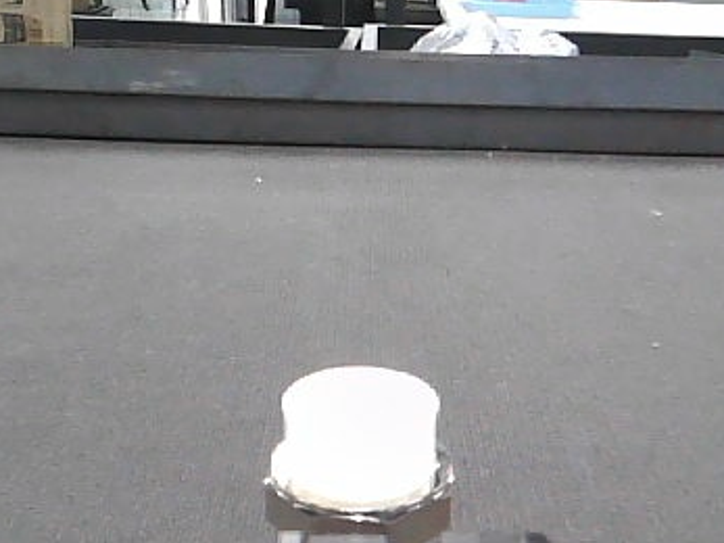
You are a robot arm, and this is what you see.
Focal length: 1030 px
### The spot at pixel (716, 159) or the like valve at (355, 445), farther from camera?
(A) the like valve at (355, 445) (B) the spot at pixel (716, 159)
B

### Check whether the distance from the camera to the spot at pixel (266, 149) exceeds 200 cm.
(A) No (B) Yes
A

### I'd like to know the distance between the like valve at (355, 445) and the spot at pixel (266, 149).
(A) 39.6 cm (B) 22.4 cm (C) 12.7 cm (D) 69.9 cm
D

